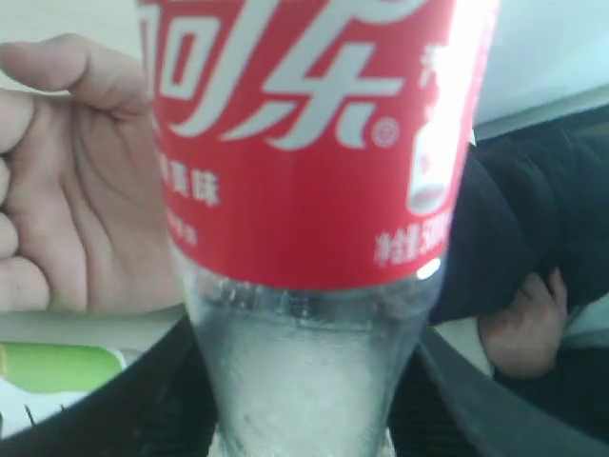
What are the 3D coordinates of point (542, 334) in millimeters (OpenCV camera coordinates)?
(261, 138, 514)

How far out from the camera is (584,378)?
505 millimetres

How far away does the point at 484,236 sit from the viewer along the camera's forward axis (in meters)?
0.397

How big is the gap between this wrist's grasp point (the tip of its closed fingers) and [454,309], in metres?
0.329

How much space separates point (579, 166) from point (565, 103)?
676 mm

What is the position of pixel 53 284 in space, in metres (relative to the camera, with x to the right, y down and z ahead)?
(-0.088, 0.027, 0.168)

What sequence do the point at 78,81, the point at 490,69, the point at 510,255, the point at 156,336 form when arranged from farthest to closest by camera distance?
the point at 490,69
the point at 510,255
the point at 156,336
the point at 78,81

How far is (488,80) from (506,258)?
502 mm

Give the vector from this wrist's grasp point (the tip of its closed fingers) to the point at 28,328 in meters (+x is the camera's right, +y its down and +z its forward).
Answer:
(-0.125, 0.023, 0.093)

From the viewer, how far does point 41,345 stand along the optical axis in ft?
0.600

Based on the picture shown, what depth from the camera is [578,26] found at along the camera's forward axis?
66.2 cm

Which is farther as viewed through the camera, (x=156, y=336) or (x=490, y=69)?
(x=490, y=69)

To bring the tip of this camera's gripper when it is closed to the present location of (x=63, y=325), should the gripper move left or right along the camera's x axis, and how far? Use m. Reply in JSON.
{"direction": "left", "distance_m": 0.115}

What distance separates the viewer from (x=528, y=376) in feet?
1.776

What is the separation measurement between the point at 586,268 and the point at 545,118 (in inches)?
28.63

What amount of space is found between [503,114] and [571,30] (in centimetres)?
39.0

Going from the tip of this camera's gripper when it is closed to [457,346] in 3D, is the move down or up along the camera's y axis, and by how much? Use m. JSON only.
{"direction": "down", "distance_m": 0.116}

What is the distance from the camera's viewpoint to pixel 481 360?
54.1 centimetres

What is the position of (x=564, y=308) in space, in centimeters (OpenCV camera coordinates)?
(27.5, 10.7, 49.7)

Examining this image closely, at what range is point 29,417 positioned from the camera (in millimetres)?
155

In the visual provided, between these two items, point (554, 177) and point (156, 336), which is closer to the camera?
point (156, 336)

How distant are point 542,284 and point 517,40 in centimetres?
37.1

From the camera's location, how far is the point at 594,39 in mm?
721

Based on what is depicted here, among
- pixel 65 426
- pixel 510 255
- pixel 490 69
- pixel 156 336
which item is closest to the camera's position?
pixel 65 426

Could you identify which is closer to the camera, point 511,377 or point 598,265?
point 598,265

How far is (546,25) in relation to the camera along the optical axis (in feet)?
2.109
